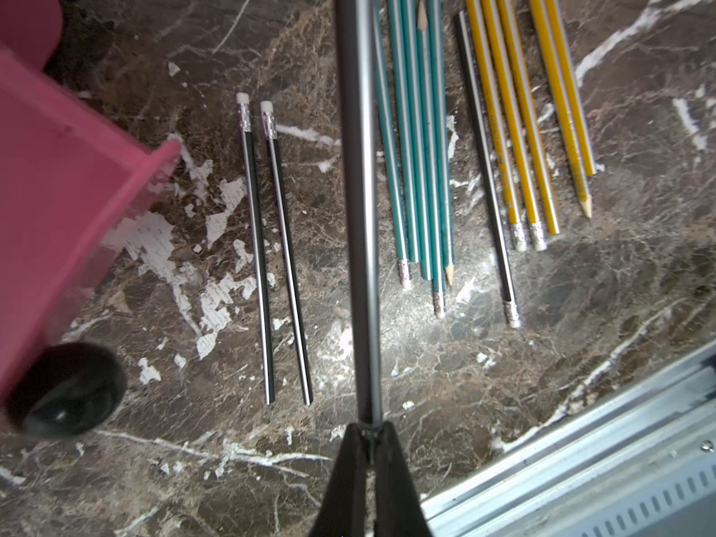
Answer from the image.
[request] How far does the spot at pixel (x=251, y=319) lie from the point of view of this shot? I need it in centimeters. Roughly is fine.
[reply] 21cm
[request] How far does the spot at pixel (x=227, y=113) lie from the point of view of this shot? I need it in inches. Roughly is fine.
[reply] 7in
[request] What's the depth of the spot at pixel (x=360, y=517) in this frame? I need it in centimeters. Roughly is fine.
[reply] 6cm
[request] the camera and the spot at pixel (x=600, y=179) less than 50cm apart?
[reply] Yes
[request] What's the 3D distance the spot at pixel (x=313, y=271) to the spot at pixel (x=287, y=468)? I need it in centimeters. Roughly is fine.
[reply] 15cm
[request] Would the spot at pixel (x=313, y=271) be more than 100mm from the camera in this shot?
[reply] Yes
